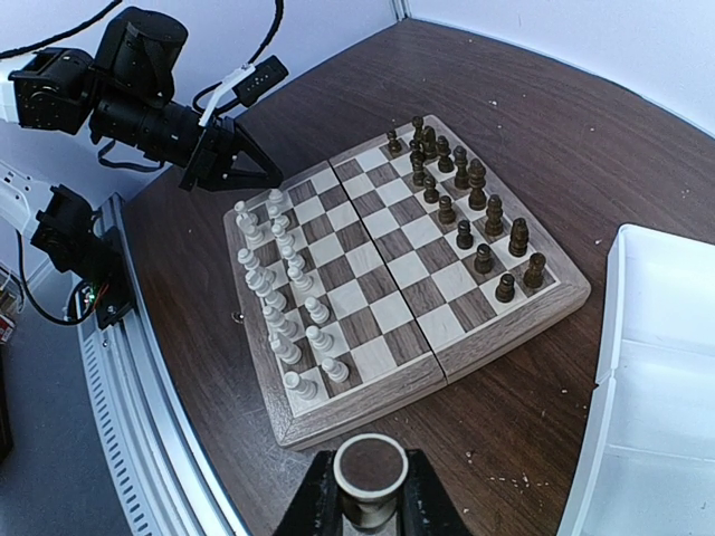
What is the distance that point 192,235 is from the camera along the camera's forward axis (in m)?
0.474

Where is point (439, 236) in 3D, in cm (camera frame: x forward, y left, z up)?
(33.8, -7.0, 2.6)

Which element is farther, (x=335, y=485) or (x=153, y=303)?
(x=153, y=303)

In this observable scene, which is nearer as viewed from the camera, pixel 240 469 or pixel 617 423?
pixel 617 423

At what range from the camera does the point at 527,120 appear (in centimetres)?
43.3

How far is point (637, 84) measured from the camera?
0.420 meters

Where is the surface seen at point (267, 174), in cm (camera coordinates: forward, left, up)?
(37.8, 9.9, 9.3)

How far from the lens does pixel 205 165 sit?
314 millimetres

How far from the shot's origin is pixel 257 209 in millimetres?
427

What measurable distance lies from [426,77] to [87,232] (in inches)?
21.42

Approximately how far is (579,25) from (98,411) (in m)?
0.855

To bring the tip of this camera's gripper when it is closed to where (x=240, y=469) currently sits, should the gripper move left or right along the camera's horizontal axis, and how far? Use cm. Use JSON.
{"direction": "left", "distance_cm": 10.9}

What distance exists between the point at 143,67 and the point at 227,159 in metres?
0.120

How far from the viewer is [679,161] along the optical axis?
13.27 inches

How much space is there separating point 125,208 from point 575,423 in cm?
70.4

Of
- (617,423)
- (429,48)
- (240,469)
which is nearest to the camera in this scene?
(617,423)

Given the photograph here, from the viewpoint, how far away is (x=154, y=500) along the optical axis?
282 mm

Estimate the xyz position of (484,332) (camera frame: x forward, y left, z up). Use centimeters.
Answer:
(28.0, -9.4, -5.2)

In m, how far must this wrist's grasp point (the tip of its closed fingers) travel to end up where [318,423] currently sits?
0.197

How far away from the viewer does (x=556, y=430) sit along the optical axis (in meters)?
0.245

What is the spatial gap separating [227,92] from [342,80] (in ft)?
1.096

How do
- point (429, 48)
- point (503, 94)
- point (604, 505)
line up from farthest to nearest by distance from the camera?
point (429, 48), point (503, 94), point (604, 505)

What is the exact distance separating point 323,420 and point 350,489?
0.219 metres

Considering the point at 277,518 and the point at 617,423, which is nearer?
the point at 617,423

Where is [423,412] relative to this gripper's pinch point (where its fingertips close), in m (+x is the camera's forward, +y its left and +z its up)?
(0.190, -0.047, -0.063)

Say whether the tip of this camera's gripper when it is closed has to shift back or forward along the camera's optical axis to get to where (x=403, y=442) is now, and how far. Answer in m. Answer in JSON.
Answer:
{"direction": "forward", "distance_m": 0.182}

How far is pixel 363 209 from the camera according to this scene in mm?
380
